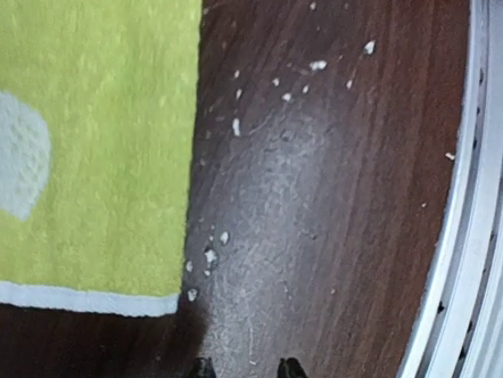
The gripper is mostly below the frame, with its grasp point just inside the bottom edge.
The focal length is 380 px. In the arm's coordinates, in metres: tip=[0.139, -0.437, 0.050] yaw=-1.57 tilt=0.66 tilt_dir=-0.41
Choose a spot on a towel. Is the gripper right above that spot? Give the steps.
Towel: pixel (31, 58)
Going straight down, the gripper lands at: (212, 343)
Error right in the image ≈ -0.067 m
Error up in the image ≈ 0.094 m
Image right, in the arm's axes = (cos(yaw), sin(yaw)) = (cos(-1.57), sin(-1.57)) = (0.001, -1.000)
Image up, in the arm's axes = (-sin(yaw), cos(yaw)) = (1.000, 0.001)
Move = error right × image right + error up × image up = -0.067 × (0.001, -1.000) + 0.094 × (1.000, 0.001) = (0.094, 0.067) m
New position = tip + move = (0.139, -0.437) + (0.094, 0.067) = (0.233, -0.370) m
Distance to move = √(0.094² + 0.067²) = 0.115 m
Lined up (within 0.02 m)? 0.115 ≥ 0.02, so no
